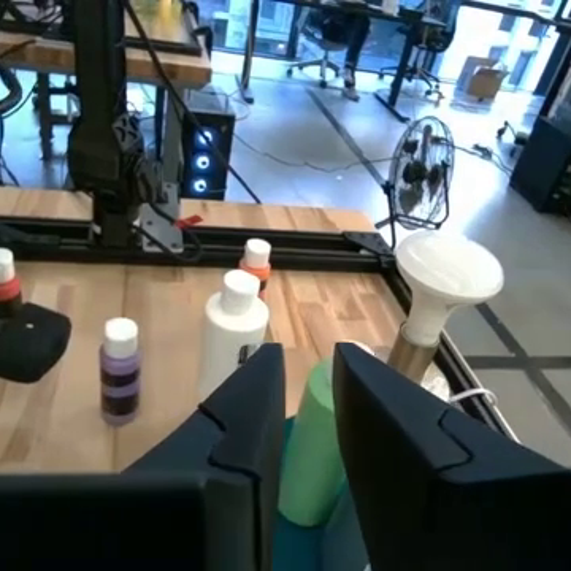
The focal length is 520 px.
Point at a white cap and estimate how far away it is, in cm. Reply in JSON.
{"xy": [119, 327], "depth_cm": 40.9}
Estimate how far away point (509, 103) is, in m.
4.788
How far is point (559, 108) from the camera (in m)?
3.351
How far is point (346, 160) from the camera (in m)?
3.310
